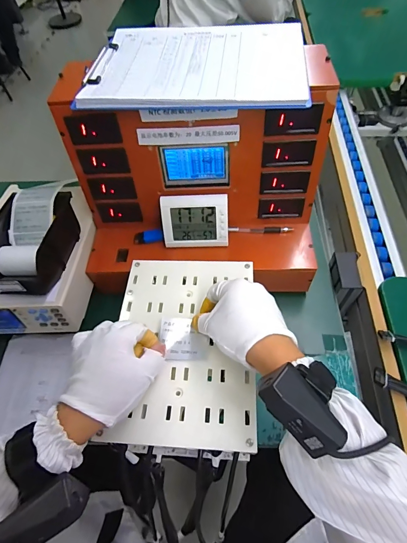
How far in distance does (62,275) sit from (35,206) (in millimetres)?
123

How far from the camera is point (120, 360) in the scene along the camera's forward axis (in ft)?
1.04

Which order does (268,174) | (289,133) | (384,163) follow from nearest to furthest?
(289,133) → (268,174) → (384,163)

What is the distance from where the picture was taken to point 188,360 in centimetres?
37.2

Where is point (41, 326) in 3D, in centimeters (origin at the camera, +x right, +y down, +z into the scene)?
(-26.5, 9.0, 51.1)

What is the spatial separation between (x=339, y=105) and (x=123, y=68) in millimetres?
716

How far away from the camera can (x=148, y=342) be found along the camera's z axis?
14.28 inches

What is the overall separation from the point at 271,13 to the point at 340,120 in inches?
18.65

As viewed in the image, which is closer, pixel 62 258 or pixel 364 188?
pixel 62 258

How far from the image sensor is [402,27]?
124.4cm

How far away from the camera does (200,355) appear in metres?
0.37

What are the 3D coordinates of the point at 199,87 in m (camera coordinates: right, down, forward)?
(-0.006, -0.246, 0.418)

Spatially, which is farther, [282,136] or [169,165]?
[169,165]

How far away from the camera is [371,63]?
1.25 metres

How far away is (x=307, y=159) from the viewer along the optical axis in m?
0.49

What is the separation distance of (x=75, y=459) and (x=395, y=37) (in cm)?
171.4

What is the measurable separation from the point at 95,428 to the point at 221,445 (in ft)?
0.42

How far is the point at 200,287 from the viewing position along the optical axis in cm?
42.8

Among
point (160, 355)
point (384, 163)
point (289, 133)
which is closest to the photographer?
point (160, 355)

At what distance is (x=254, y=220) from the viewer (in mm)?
568

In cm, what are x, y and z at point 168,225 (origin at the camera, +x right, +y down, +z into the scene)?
(-6.0, -7.9, 53.7)

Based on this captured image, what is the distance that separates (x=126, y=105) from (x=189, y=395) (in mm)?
380

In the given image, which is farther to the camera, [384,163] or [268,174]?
[384,163]
